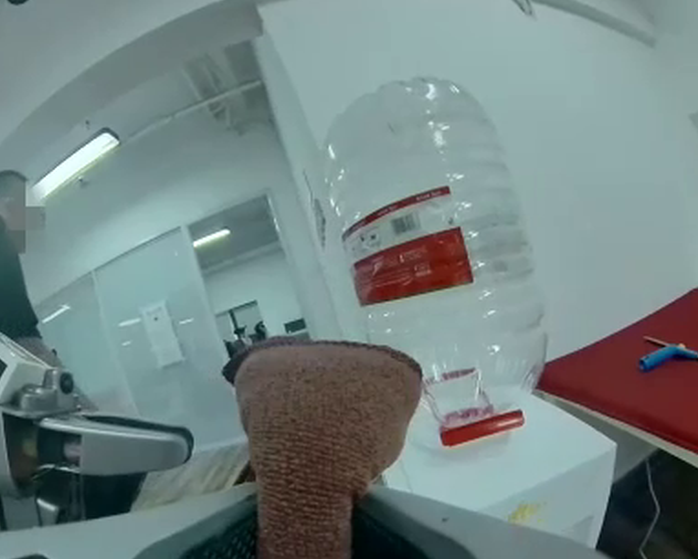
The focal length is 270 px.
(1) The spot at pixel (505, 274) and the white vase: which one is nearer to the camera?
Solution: I'd need a view that shows the white vase, and this one doesn't.
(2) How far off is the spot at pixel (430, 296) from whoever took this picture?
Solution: 0.292 m
